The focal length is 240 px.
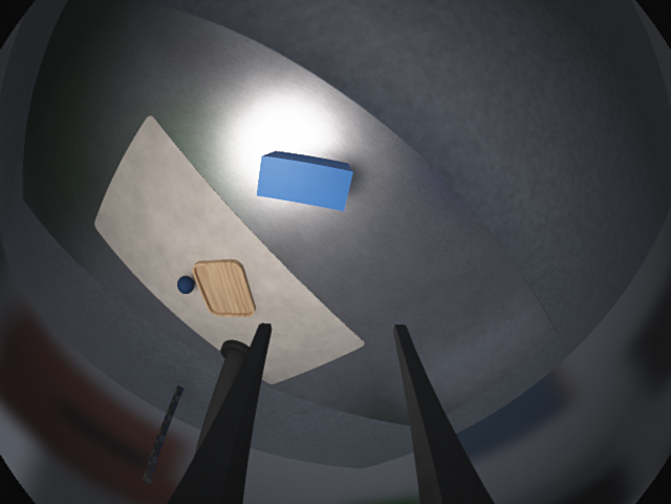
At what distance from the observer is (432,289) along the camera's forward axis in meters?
0.487

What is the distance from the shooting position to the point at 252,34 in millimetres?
820

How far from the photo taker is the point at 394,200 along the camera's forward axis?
396mm

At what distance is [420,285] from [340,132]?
1.091 ft

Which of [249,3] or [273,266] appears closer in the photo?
[273,266]

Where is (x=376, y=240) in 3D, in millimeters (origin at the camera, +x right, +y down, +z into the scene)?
(74, -20, 432)

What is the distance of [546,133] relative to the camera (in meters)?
1.017

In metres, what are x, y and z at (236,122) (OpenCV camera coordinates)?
(-0.158, -0.207, 0.329)

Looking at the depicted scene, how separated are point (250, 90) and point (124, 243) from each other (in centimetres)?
44.6

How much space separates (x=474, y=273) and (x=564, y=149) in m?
1.602

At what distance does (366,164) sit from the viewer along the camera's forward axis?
14.48 inches

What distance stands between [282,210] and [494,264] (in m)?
0.456

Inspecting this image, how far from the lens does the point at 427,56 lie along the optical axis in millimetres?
886

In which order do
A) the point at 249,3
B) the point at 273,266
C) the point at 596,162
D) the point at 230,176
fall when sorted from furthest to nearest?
the point at 596,162, the point at 249,3, the point at 273,266, the point at 230,176

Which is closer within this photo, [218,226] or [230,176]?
[230,176]

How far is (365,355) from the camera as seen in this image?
58.5 centimetres

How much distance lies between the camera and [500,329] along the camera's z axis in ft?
1.861
